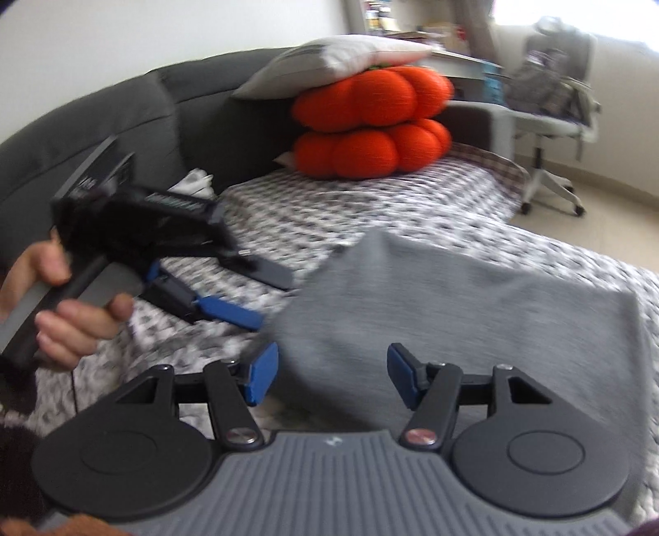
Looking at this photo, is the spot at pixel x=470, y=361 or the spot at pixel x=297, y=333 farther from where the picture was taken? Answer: The spot at pixel x=297, y=333
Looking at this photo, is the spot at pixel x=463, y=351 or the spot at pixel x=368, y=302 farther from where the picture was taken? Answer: The spot at pixel x=368, y=302
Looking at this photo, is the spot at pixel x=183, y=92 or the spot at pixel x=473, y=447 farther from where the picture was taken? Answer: The spot at pixel x=183, y=92
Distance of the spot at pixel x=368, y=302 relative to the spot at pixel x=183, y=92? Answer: 0.811 meters
